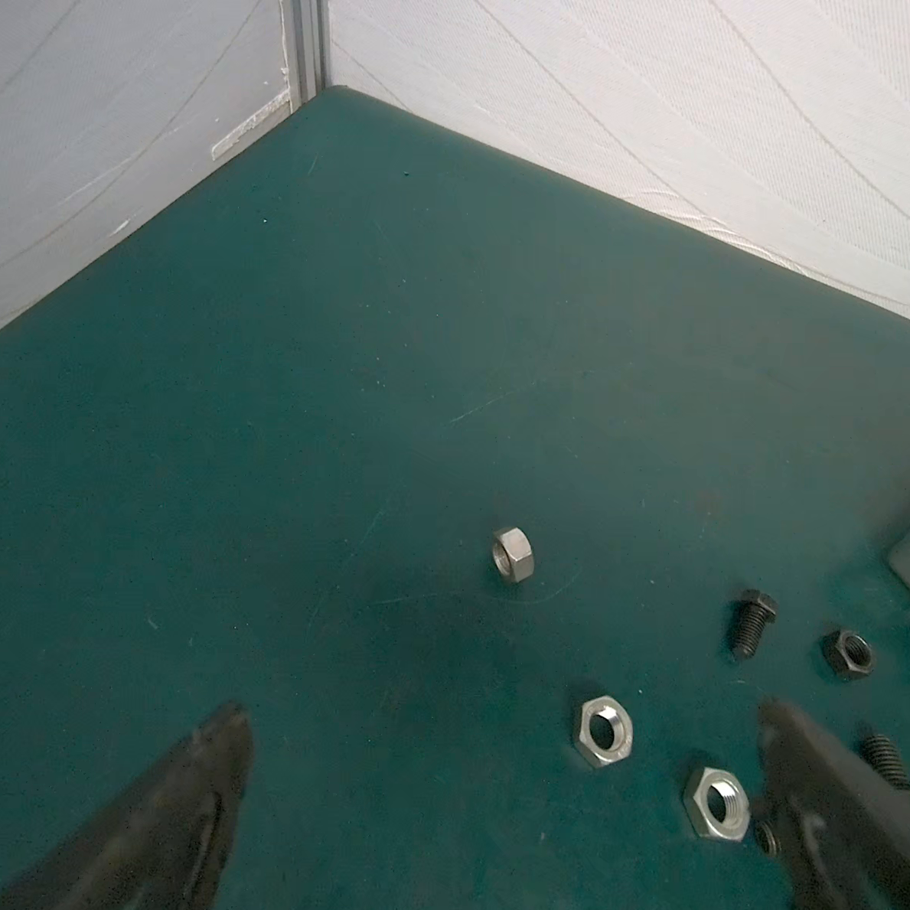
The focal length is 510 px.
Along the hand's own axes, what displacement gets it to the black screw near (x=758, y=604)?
right: 0.136 m / down: 0.103 m / forward: 0.143 m

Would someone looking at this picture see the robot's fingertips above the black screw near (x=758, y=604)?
no

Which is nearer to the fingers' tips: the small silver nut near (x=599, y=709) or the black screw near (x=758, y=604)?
the small silver nut

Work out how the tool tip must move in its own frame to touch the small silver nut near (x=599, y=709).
right: 0.045 m / down: 0.114 m / forward: 0.094 m

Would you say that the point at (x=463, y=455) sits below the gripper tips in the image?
no

